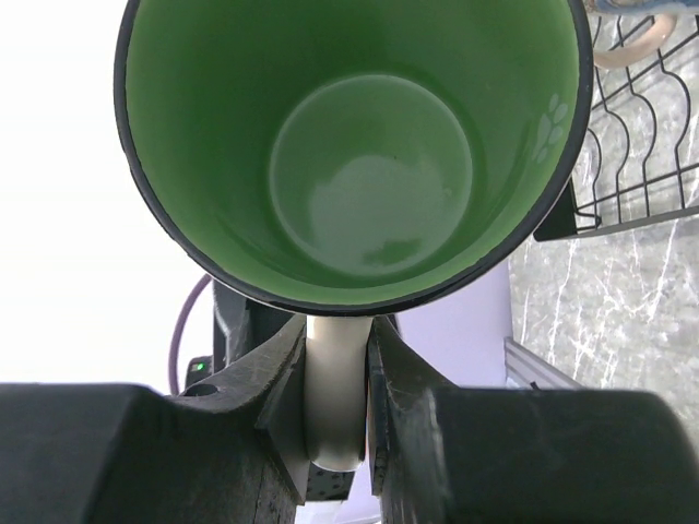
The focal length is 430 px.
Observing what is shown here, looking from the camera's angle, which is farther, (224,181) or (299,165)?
(299,165)

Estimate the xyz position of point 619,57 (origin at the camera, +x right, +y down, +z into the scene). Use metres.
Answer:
(0.217, -0.168, 0.352)

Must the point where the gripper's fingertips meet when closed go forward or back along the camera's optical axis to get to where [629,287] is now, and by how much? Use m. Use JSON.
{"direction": "forward", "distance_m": 0.281}

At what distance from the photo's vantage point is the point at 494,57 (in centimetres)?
10.9

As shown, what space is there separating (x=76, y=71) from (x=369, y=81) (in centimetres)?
67.9

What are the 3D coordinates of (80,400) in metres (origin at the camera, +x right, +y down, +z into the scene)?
(-0.022, 0.011, 0.033)

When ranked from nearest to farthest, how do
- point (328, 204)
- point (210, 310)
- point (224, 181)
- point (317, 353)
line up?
1. point (317, 353)
2. point (224, 181)
3. point (328, 204)
4. point (210, 310)

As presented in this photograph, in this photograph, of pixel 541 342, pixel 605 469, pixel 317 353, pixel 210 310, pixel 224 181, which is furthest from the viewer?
pixel 210 310

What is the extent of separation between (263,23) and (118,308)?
680 mm

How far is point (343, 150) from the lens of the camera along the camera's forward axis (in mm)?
142

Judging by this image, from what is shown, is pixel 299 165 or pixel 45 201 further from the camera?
pixel 45 201

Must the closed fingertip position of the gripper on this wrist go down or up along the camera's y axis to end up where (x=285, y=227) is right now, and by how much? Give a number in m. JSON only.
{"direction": "up", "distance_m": 0.029}

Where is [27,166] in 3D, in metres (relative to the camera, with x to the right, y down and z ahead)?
(-0.496, -0.140, 0.639)

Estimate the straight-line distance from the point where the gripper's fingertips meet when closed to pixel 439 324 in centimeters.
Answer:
60.3

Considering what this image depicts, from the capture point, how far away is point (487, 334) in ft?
2.428

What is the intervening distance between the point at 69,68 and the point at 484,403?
79.1 cm

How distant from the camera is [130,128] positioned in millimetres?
93

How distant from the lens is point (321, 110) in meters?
0.142

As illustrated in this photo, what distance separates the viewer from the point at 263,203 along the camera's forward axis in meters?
0.138

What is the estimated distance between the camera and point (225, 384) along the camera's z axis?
0.077m

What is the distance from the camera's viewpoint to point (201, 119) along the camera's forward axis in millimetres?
115

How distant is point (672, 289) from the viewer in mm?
376

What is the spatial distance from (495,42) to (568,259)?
485 millimetres

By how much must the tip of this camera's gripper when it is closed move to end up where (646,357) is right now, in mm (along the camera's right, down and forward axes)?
(288, 78, 268)

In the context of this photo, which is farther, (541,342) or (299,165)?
(541,342)

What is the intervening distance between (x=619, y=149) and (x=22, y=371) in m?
0.882

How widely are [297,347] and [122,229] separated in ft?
2.179
